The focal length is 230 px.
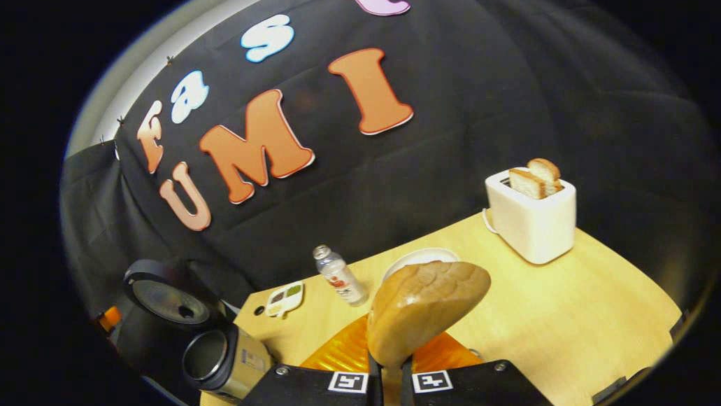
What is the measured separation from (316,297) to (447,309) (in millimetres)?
676

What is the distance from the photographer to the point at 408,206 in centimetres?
69.8

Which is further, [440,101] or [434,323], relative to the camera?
[440,101]

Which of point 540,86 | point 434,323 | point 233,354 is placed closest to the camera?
point 434,323

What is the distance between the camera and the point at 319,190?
27.47 inches

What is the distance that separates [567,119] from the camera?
17.07 inches

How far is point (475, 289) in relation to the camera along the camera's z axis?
0.224ft

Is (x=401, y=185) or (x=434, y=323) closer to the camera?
(x=434, y=323)

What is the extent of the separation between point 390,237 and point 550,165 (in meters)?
0.551

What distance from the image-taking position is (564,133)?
47.6 cm

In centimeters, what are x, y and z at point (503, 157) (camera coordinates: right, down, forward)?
(44.6, -17.2, 59.9)

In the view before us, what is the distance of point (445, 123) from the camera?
58.8 cm

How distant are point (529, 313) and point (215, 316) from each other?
0.641 meters

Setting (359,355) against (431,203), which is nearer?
(359,355)

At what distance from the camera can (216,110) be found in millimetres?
596

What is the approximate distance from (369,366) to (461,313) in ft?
0.168

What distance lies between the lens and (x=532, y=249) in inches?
12.90

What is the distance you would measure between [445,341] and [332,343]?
0.191 ft

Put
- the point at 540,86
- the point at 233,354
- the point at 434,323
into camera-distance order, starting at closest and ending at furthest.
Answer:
the point at 434,323, the point at 233,354, the point at 540,86

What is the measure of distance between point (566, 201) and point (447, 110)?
1.448 feet

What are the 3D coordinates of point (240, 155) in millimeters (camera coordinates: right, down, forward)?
(-402, -178, 658)

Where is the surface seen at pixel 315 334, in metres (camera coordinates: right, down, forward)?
(-0.127, 0.378, 0.481)

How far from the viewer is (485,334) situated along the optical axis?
0.907ft
